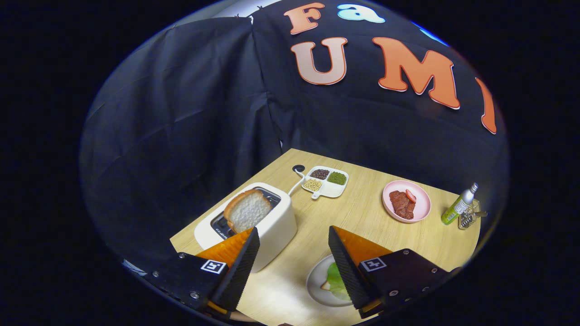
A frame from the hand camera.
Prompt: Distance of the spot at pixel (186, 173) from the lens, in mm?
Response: 734 millimetres

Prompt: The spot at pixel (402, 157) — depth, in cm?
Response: 54.4 centimetres

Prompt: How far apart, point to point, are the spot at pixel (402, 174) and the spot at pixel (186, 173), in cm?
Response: 118.4 centimetres

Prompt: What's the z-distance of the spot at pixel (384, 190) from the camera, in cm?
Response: 43.8 centimetres

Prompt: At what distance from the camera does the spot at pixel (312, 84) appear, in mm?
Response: 659 millimetres

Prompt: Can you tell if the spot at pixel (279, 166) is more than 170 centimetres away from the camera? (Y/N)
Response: N

